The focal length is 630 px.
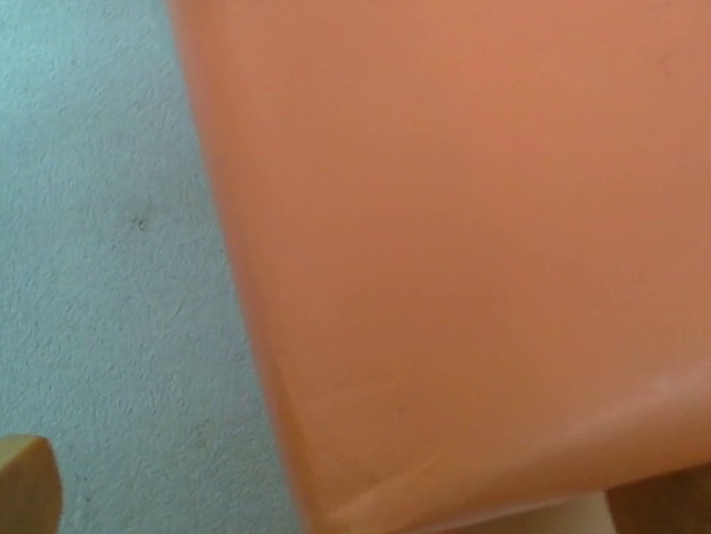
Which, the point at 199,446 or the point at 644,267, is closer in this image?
the point at 644,267

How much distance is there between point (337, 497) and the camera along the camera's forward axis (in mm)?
57

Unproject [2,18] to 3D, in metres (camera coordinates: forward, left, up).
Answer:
(0.141, 0.085, 0.059)

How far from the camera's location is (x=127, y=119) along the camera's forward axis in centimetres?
13.8

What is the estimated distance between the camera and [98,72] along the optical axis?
0.457 feet

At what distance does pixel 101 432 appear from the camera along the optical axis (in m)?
0.13

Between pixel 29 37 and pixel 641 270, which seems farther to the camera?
pixel 29 37

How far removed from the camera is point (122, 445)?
12.8 cm

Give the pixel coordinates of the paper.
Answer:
(505, 169)

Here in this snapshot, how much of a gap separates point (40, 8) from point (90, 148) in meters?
0.04

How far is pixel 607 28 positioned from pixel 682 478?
2.10 inches

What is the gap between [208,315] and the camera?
0.432 feet

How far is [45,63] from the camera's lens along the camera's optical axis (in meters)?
0.14

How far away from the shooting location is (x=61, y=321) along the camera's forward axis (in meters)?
0.13

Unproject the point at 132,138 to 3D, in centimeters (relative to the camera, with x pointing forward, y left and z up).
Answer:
(13.7, 5.1, 2.9)

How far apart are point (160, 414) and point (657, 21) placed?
0.11 metres

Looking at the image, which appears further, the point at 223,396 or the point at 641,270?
the point at 223,396
